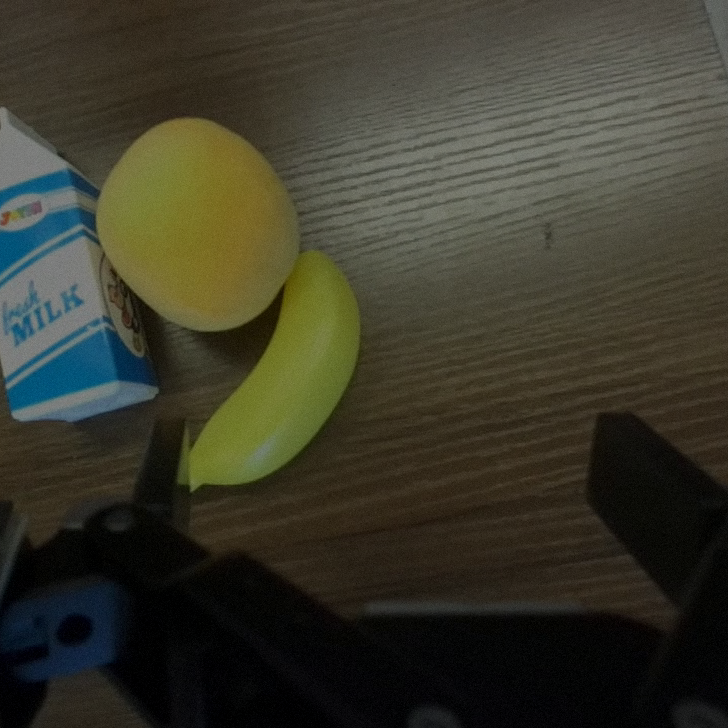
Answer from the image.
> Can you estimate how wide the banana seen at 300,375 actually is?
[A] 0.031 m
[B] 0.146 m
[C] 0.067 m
[A] 0.031 m
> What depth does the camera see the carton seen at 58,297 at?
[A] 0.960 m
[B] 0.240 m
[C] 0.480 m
[B] 0.240 m
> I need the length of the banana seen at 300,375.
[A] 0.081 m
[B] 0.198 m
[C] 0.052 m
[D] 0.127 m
[A] 0.081 m
